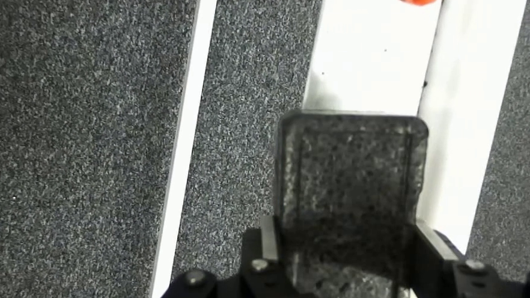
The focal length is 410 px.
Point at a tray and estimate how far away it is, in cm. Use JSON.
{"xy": [354, 184], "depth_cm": 15.2}
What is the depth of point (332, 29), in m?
0.180
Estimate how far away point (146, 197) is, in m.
0.925
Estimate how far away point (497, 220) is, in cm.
136.4
